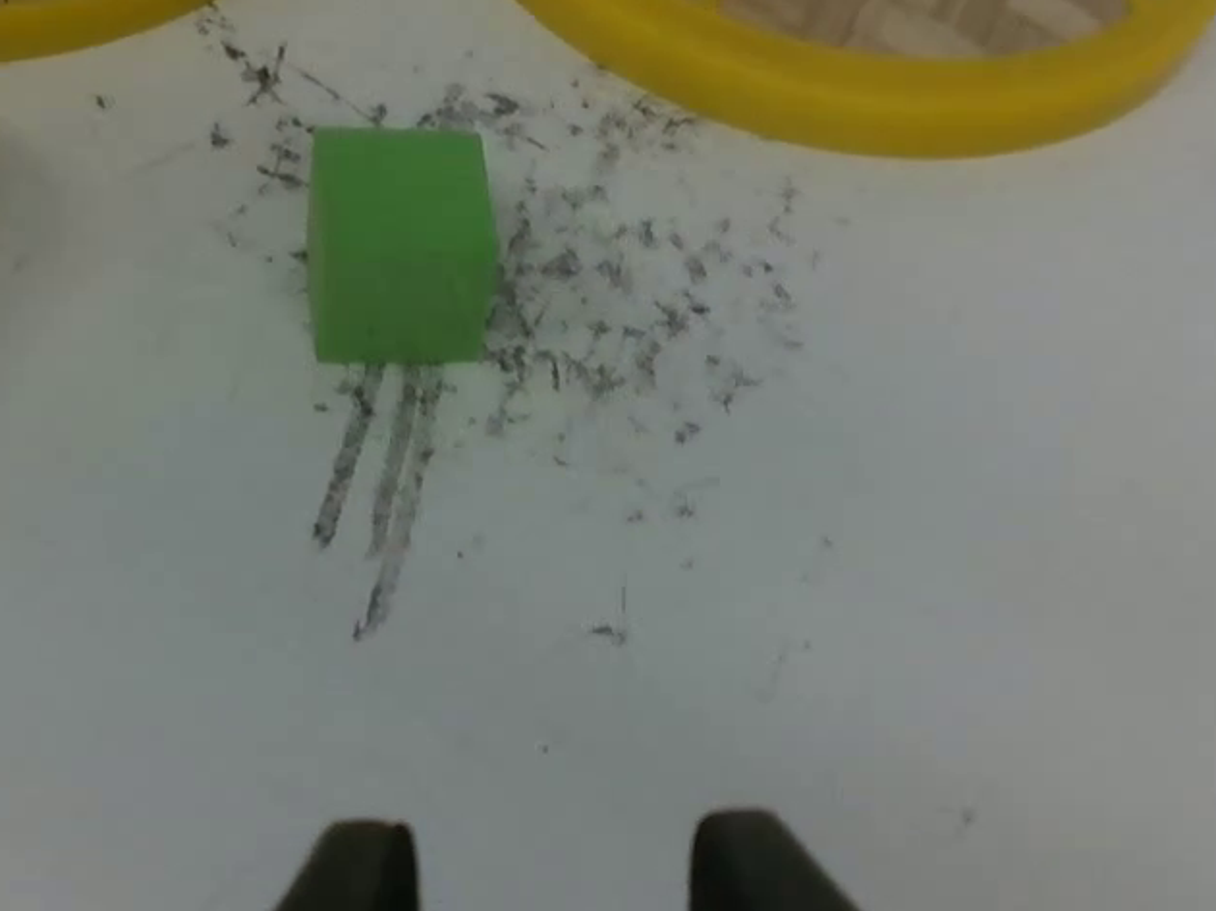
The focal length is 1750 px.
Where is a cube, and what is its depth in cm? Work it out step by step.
Pixel: (404, 253)
Endpoints: (402, 130), (402, 361)
Apparent size = 361 − 130 = 231 px
Real size ≈ 4.7 cm
Depth = focal length × real size ÷ apparent size = 1750 × 4.7 ÷ 231 = 35.6 cm
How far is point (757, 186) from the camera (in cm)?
41.0
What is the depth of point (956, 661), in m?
0.342
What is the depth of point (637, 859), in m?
0.310
